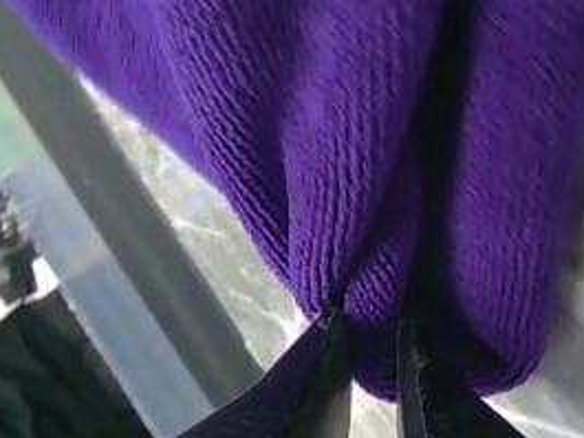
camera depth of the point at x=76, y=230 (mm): 513
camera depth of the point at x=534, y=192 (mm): 107
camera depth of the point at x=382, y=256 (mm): 130
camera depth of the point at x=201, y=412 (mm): 473
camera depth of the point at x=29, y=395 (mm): 1047
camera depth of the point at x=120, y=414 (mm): 1051
